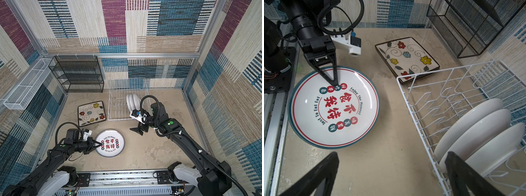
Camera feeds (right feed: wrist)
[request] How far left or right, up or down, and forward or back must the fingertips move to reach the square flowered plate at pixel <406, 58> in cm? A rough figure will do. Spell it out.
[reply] Six centimetres to the right / two centimetres up / forty-four centimetres forward
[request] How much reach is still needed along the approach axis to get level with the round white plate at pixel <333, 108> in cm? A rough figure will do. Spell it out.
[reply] Nineteen centimetres
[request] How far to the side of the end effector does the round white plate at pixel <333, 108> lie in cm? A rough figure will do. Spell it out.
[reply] Sixteen centimetres to the left
